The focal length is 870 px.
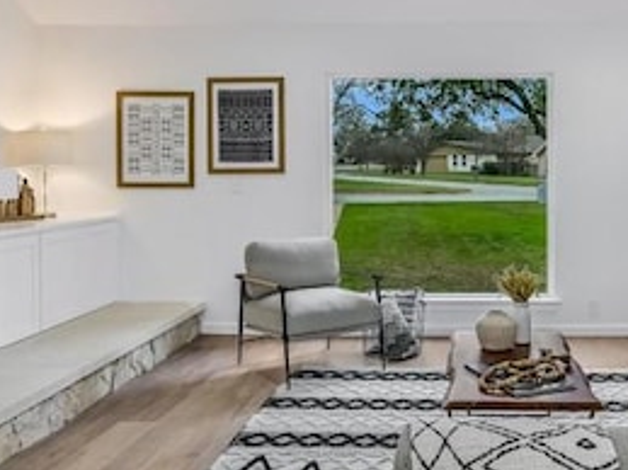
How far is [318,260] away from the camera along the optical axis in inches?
244

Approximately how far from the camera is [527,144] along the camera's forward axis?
22.1ft

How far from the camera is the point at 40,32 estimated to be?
7119mm

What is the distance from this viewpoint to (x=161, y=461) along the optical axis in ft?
13.7

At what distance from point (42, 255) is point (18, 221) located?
46cm

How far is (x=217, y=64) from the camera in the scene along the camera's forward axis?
22.9 ft

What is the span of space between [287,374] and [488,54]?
9.57ft

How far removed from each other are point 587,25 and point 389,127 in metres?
1.76

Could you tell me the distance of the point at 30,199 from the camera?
262 inches

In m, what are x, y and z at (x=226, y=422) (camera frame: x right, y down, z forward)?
(-0.43, 0.98, 4.74)

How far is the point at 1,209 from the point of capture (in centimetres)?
646

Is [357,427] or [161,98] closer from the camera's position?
[357,427]

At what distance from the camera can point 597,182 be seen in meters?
6.50

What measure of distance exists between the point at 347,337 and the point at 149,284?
1.67 meters

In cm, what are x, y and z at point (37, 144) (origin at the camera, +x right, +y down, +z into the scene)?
(-194, -67, 657)

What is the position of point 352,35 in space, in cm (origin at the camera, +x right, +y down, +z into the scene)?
(32, -158, 676)

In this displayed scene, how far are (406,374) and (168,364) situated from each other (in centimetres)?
165

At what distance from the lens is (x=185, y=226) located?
23.3 feet

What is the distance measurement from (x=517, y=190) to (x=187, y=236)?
264 cm
